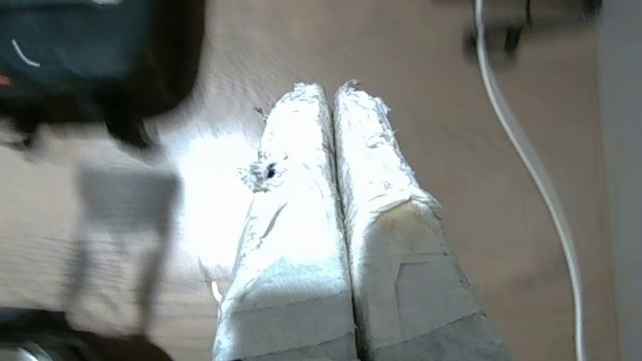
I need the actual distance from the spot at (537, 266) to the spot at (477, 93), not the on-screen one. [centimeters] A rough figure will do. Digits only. 23
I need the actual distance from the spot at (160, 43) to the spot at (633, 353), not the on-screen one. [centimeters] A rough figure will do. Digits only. 66
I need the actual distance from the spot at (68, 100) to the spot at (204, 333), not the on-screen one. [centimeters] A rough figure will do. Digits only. 33
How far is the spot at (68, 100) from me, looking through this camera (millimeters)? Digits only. 614
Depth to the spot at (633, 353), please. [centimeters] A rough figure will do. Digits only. 68
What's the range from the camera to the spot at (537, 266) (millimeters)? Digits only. 716
